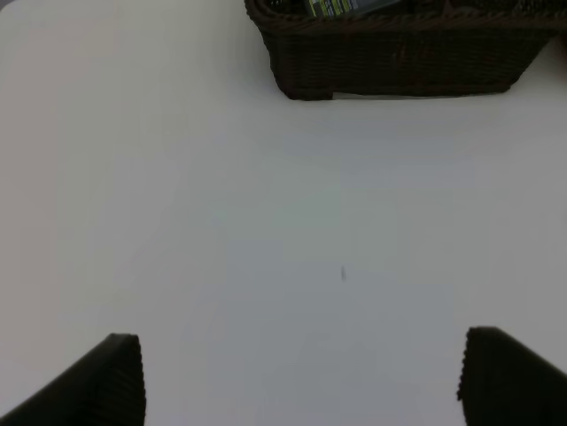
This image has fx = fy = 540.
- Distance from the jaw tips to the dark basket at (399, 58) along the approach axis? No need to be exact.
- 40 cm
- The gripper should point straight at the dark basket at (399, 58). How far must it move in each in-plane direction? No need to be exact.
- Right: 10 cm, up: 2 cm
